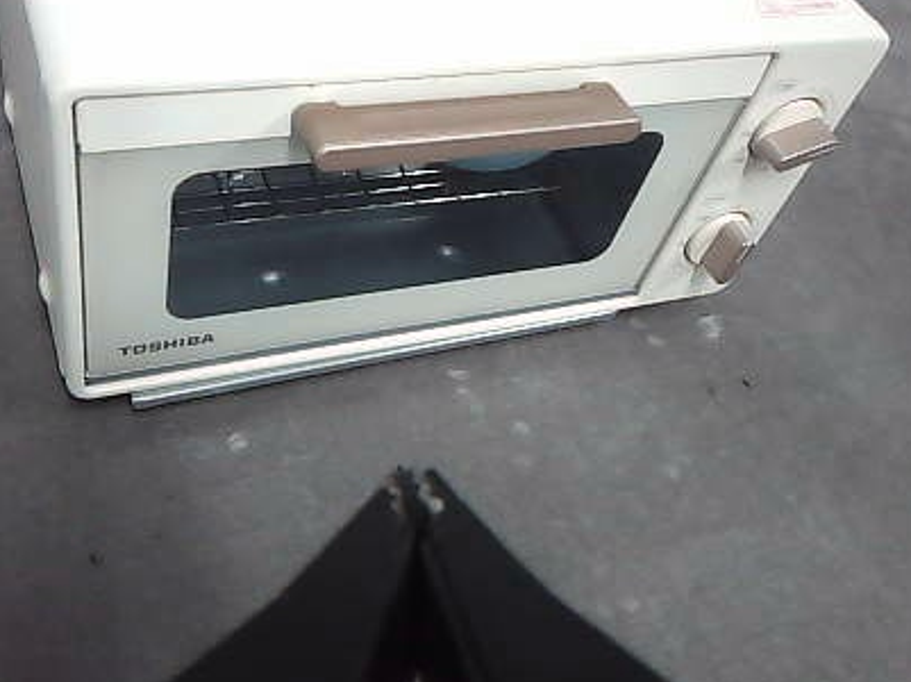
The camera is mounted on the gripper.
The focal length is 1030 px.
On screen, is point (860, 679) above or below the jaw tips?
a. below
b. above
a
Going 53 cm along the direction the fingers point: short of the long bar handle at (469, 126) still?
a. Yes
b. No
b
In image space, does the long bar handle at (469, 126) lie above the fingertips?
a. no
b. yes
b
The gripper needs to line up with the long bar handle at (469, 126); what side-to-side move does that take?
Right 1.9 cm
